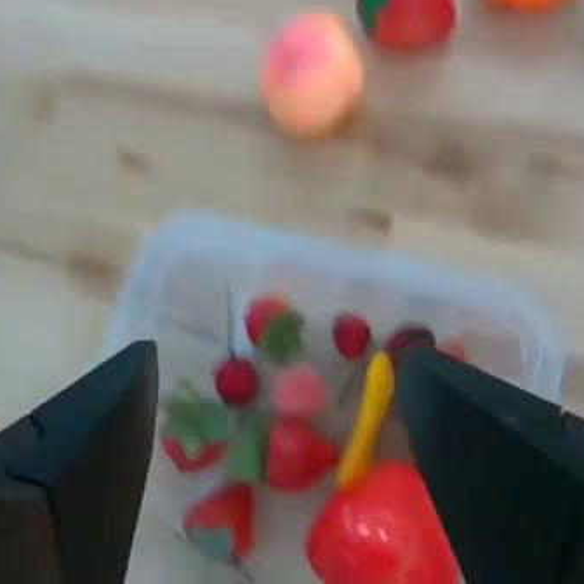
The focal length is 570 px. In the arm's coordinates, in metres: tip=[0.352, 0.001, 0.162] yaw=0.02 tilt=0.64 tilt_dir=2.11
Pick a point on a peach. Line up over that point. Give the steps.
Peach: at (311, 70)
Going straight down, the gripper lands at: (382, 371)
Gap right in the image ~ -0.025 m
Gap up in the image ~ 0.139 m
Image right, in the arm's axes = (cos(yaw), sin(yaw)) = (cos(0.02), sin(0.02)) = (1.000, 0.020)
Image up, in the arm's axes = (-sin(yaw), cos(yaw)) = (-0.020, 1.000)
Move = gap right * image right + gap up * image up = -0.025 * (1.000, 0.020) + 0.139 * (-0.020, 1.000) = (-0.028, 0.139) m
New position = tip + move = (0.352, 0.001) + (-0.028, 0.139) = (0.324, 0.140) m
Distance to move = sqrt((-0.028)**2 + 0.139**2) = 0.142 m
Lined up already (within 0.02 m)? 0.142 >= 0.02, so no
